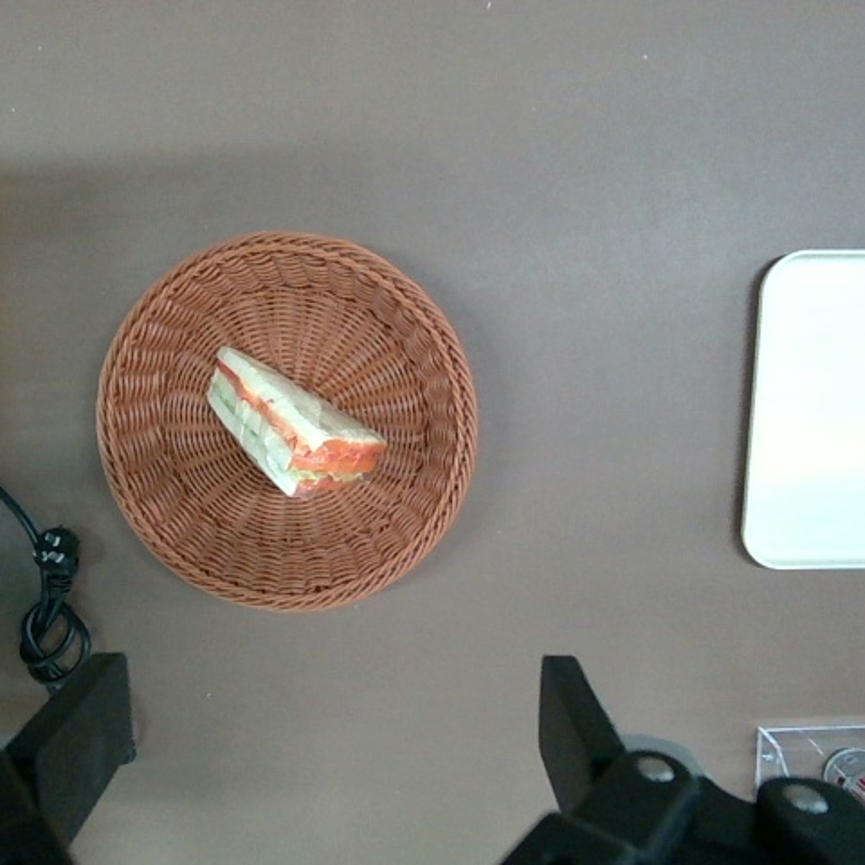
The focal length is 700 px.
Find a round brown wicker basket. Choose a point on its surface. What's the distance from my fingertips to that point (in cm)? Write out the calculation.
Where the fingertips would meet: pixel (340, 665), depth ≈ 16.3 cm
Round brown wicker basket: pixel (318, 307), depth ≈ 55.9 cm
Forward = object depth − fingertip depth = 55.9 − 16.3 = 39.6 cm
Right of the fingertips ≈ -4.7 cm
Down from the fingertips ≈ -16.0 cm
Distance = √(forward² + right² + down²) = √(39.6² + (-4.7)² + (-16.0)²) = 43.0 cm
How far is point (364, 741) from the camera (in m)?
0.636
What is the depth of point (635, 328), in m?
0.573
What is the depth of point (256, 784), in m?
0.645
